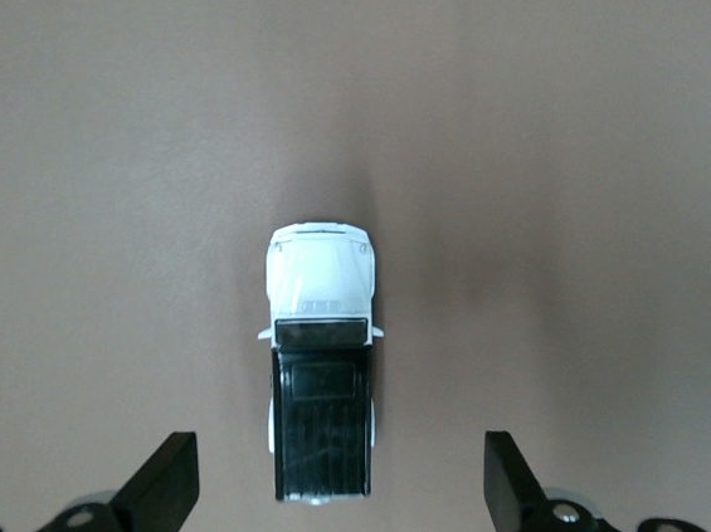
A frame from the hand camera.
### please estimate depth for point <276, 426>
(in cm)
about 21 cm

### Depth check: is point <397, 201> in front of the jeep at pixel <321, 328> from the camera's point of view? Answer yes or no.
no

### Say the depth of point <360, 531>. (in cm)
about 27 cm

